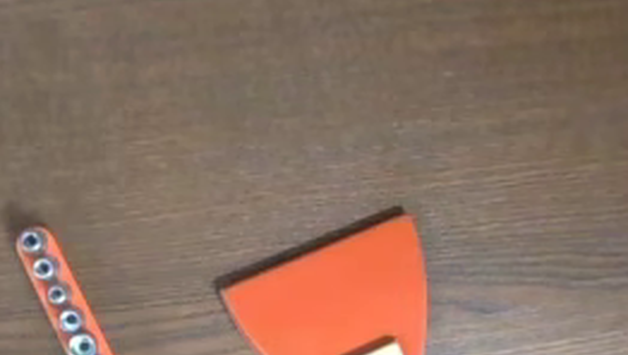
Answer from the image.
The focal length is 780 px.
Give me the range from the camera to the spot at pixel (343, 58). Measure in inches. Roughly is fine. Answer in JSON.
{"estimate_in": 15}
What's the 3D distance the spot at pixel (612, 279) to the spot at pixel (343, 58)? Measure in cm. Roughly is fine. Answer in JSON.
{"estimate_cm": 18}
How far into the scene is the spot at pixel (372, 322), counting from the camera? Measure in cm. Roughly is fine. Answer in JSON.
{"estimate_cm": 37}
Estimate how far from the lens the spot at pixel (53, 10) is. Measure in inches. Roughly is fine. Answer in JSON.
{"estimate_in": 14}
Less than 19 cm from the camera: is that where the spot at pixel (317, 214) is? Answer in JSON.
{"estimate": false}
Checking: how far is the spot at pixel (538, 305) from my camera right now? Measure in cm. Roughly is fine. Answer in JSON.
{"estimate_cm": 39}
